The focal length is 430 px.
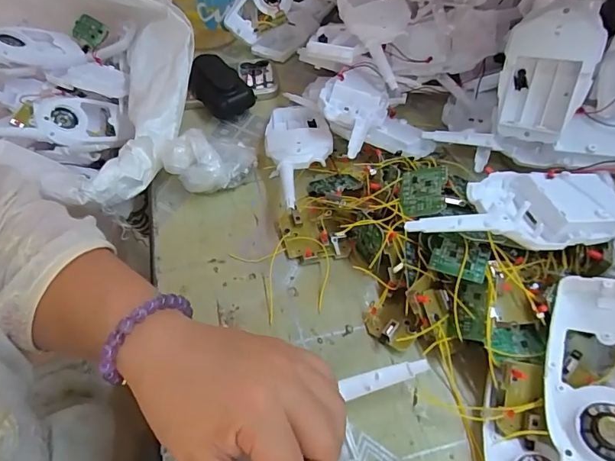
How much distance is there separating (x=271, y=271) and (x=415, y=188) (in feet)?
0.43

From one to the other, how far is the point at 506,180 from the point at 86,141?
403 millimetres

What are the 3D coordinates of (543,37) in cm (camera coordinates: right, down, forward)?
(18.0, -15.0, 33.5)

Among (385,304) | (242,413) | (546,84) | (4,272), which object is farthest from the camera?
(546,84)

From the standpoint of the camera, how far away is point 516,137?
0.39 m

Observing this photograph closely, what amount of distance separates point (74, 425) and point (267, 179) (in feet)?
0.83

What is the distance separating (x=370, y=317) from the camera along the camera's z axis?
324mm

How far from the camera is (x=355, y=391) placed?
27.5cm

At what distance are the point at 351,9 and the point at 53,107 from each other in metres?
0.33

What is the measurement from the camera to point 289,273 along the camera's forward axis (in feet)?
1.14

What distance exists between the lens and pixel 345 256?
360 mm

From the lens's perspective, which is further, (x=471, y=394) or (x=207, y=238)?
(x=207, y=238)

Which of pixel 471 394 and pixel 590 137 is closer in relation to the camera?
pixel 471 394

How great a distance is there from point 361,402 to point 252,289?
11.1 centimetres

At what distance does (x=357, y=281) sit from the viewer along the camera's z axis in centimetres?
35.0

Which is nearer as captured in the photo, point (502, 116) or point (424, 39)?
point (502, 116)

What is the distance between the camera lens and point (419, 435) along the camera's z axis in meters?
0.28

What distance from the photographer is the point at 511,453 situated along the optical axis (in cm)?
27.0

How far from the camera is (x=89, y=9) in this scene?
0.49 m

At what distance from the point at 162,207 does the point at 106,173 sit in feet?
0.19

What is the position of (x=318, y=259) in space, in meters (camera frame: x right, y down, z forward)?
(0.007, 0.022, 0.354)

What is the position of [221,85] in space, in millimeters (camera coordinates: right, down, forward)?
(-95, -160, 447)

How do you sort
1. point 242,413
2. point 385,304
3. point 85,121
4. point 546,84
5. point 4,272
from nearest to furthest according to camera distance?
point 242,413, point 4,272, point 385,304, point 546,84, point 85,121
